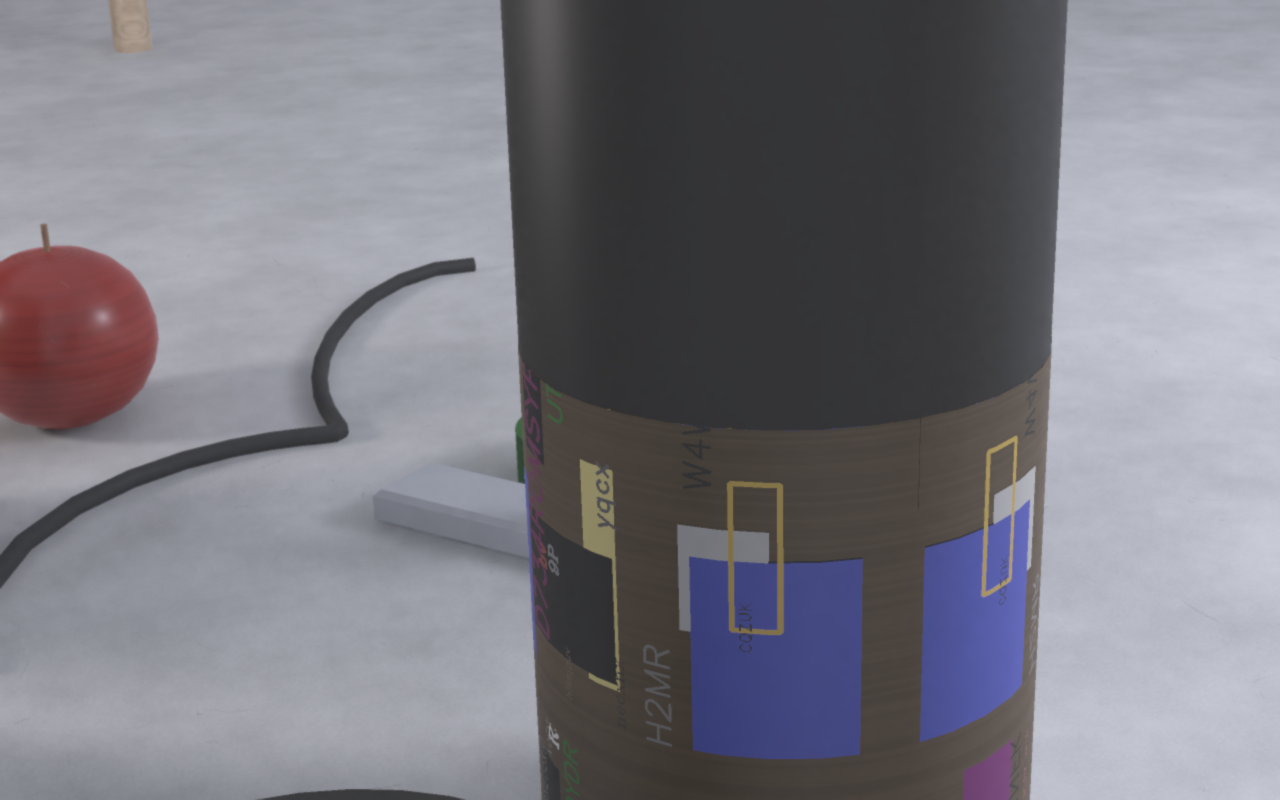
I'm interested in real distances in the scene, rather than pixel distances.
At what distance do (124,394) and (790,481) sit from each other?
1.568ft

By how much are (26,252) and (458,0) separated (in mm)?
969

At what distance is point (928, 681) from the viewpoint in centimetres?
30.7

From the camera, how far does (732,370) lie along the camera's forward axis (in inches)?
11.21

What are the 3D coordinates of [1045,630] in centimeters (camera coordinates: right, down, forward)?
(11.5, 6.5, 55.8)

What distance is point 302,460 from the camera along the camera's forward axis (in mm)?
694

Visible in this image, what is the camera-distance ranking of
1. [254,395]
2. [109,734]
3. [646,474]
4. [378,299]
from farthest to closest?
[378,299] → [254,395] → [109,734] → [646,474]

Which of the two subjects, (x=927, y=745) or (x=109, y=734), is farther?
(x=109, y=734)

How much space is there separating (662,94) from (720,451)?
0.175 ft

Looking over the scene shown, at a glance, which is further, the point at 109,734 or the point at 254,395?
the point at 254,395

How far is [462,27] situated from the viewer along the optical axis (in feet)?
4.985

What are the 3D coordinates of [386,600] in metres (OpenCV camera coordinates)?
(-0.076, 0.060, 0.588)

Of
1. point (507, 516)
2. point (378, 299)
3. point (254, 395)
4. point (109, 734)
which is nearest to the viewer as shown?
point (109, 734)

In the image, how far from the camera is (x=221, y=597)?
0.593m

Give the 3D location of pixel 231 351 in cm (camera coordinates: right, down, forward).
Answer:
(-16.8, -2.0, 80.8)

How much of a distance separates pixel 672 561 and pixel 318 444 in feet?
1.398

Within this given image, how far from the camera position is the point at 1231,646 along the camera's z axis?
546 mm

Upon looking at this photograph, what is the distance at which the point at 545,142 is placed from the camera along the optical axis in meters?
0.292

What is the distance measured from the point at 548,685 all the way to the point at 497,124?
891mm

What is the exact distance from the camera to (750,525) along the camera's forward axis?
0.960ft

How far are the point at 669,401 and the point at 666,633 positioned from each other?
3.9cm

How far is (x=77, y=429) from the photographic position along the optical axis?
2.392 ft

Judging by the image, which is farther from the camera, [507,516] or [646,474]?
[507,516]
